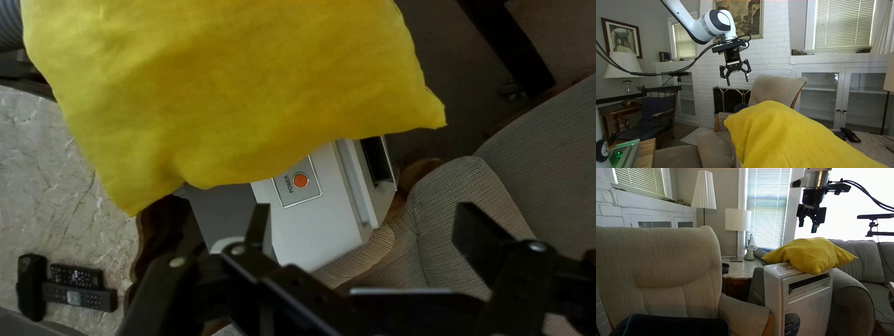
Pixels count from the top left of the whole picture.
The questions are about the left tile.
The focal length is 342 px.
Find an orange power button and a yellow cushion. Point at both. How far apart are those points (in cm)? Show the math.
Orange power button: pixel (300, 180), depth: about 38.2 cm
Yellow cushion: pixel (232, 93), depth: about 25.0 cm
Gap across the image: about 8.4 cm
Depth gap = 38.2 - 25.0 = 13.2 cm
Distance = sqrt(gap across the image^2 + depth gap^2) = sqrt(8.4^2 + 13.2^2) = 15.6 cm
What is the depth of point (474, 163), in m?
0.710
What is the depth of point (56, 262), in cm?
81.2
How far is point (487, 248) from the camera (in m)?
0.133
